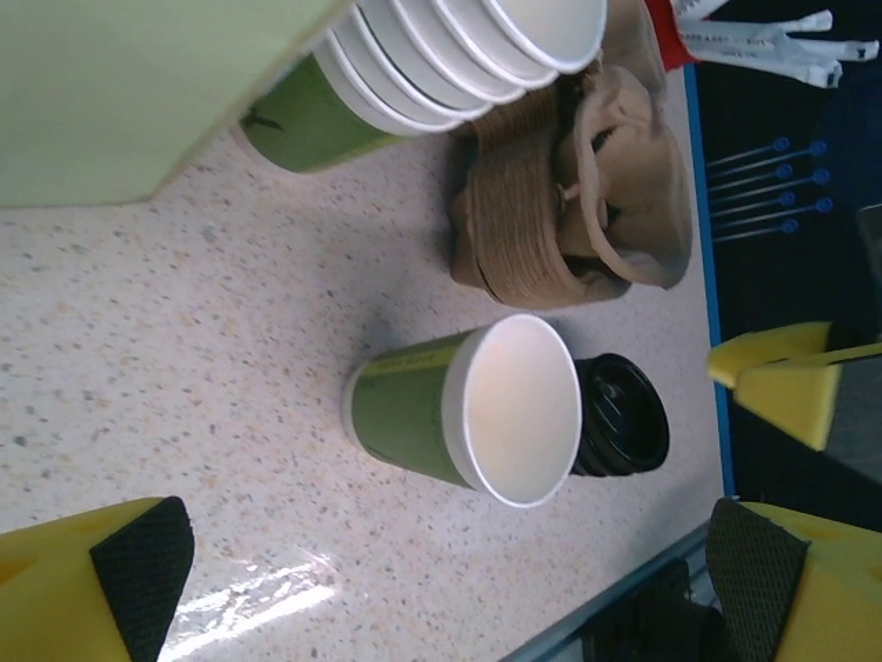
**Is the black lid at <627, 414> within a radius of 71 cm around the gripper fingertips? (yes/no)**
Yes

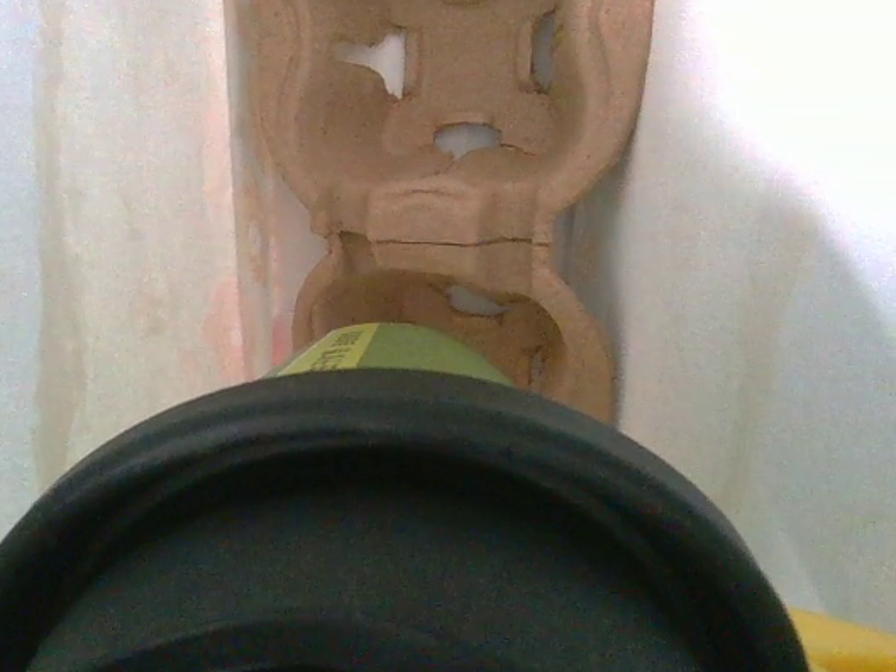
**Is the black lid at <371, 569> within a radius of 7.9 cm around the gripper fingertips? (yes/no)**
Yes

